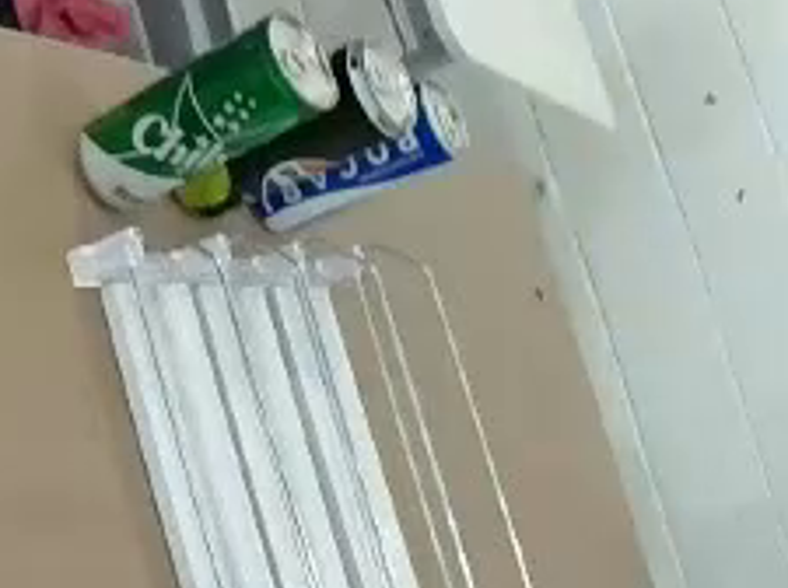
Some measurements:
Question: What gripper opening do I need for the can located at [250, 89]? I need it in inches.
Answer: 1.8 in

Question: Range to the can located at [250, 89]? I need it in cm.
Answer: 57.1 cm

